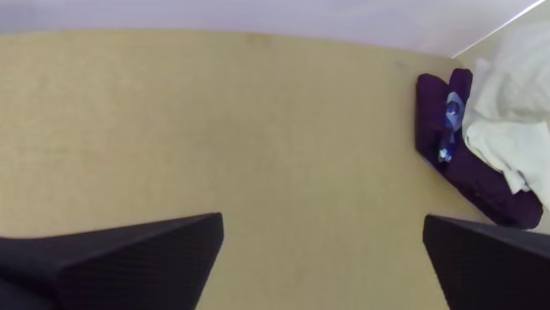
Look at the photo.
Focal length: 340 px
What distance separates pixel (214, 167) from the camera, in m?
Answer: 0.370 metres
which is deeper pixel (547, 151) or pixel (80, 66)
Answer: Pixel (547, 151)
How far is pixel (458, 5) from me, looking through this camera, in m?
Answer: 0.731 metres
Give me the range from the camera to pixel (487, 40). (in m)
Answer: 0.998 metres
